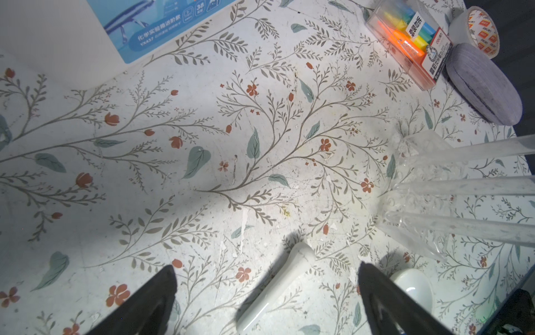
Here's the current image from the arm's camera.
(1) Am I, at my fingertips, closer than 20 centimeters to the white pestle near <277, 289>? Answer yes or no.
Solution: Yes
